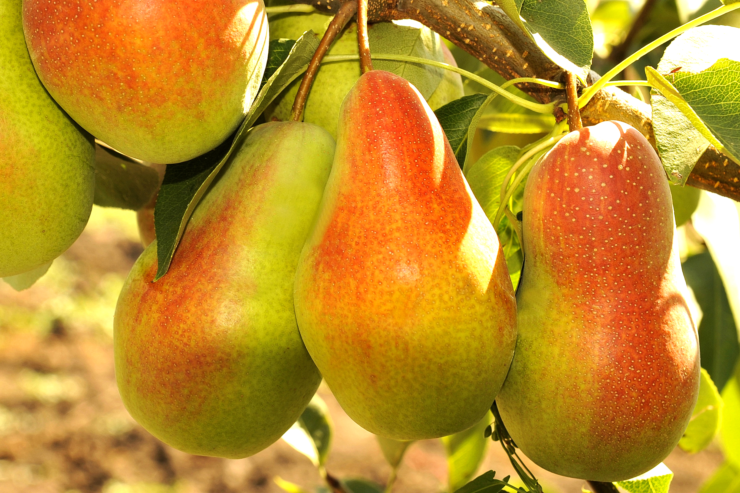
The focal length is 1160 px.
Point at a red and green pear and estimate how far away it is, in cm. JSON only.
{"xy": [403, 275], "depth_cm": 31.1}
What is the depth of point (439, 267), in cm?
31.2
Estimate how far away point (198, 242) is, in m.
0.349
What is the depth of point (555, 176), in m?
0.337
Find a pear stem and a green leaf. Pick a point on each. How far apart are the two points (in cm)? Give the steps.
Pear stem: at (320, 55), depth ~ 35.6 cm
Green leaf: at (211, 162), depth ~ 36.2 cm
Difference across the image ~ 4.7 cm
Depth difference = 36.2 - 35.6 = 0.6 cm
Straight-line distance = sqrt(difference across the image**2 + depth difference**2) = sqrt(4.7**2 + 0.6**2) = 4.7 cm
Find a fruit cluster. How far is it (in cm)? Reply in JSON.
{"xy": [278, 201], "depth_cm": 34.9}
